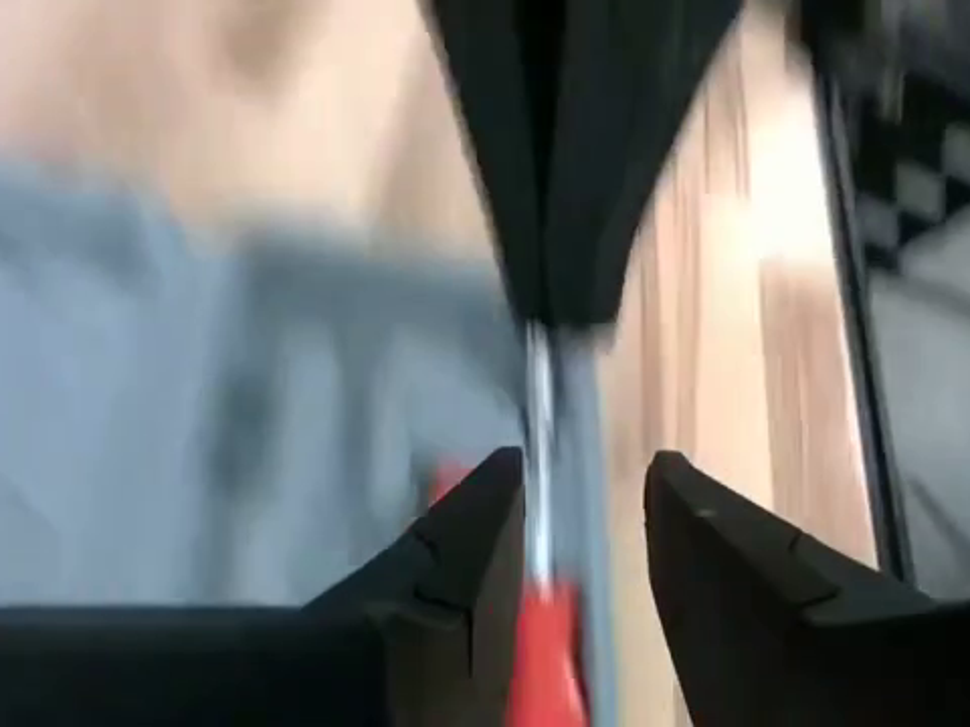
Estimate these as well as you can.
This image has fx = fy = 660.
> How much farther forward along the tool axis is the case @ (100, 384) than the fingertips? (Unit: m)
Approx. 0.053 meters.
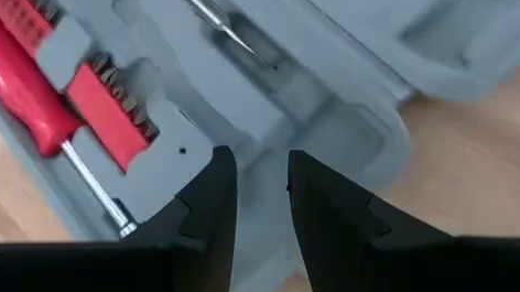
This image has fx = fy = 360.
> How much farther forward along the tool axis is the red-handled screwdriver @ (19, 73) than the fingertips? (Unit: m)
Approx. 0.069 meters.
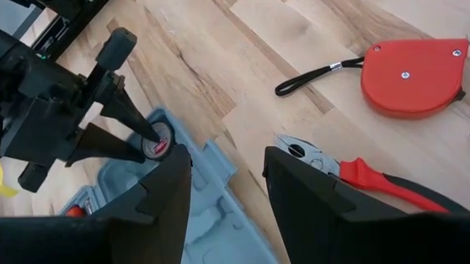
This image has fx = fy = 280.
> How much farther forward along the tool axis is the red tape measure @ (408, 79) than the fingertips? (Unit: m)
Approx. 0.092 meters.
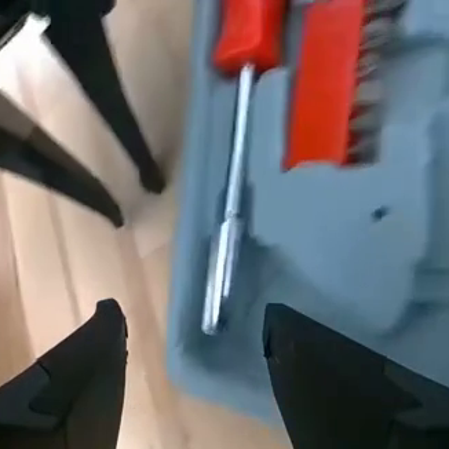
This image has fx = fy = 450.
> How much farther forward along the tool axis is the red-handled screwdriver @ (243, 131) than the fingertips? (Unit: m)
Approx. 0.045 meters.
